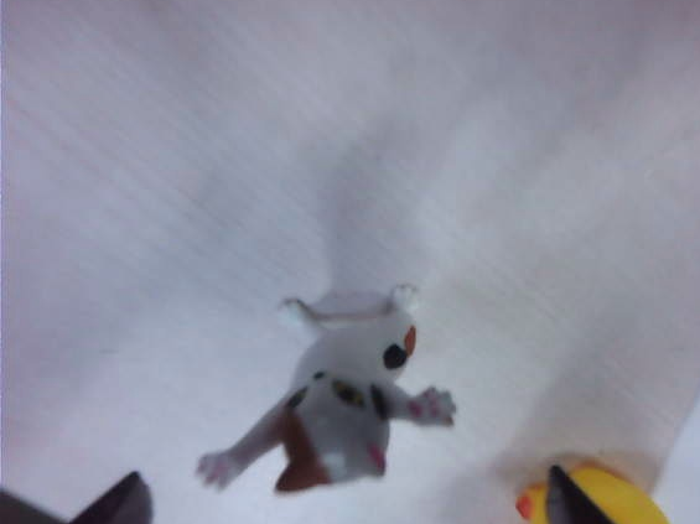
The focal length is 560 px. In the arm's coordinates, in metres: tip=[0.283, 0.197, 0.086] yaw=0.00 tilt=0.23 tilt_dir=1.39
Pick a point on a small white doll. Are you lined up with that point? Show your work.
Small white doll: pixel (328, 423)
Where the gripper would land: (350, 476)
Offset right in the picture ≈ -0.004 m
Offset up in the picture ≈ 0.009 m
Picture right, in the arm's axes = (cos(yaw), sin(yaw)) = (cos(0.00), sin(0.00)) = (1.000, 0.000)
Picture up, in the arm's axes = (-sin(yaw), cos(yaw)) = (0.000, 1.000)
Move = offset right * picture right + offset up * picture up = -0.004 * (1.000, 0.000) + 0.009 * (0.000, 1.000) = (-0.004, 0.009) m
Goal = tip + move = (0.283, 0.197) + (-0.004, 0.009) = (0.279, 0.206) m
Length of the move = sqrt((-0.004)^2 + 0.009^2) = 0.010 m
Lined up (within 0.02 m)? 0.010 < 0.02, so yes
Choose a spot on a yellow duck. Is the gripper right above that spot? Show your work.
Yellow duck: pixel (626, 506)
Where the gripper would land: (350, 476)
Offset right in the picture ≈ 0.070 m
Offset up in the picture ≈ -0.045 m
Picture right, in the arm's axes = (cos(yaw), sin(yaw)) = (cos(0.00), sin(0.00)) = (1.000, 0.000)
Picture up, in the arm's axes = (-sin(yaw), cos(yaw)) = (0.000, 1.000)
Move = offset right * picture right + offset up * picture up = 0.070 * (1.000, 0.000) + (-0.045) * (0.000, 1.000) = (0.070, -0.045) m
Goal = tip + move = (0.283, 0.197) + (0.070, -0.045) = (0.353, 0.152) m
Length of the move = sqrt(0.070^2 + (-0.045)^2) = 0.083 m
Lined up (within 0.02 m)? 0.083 >= 0.02, so no
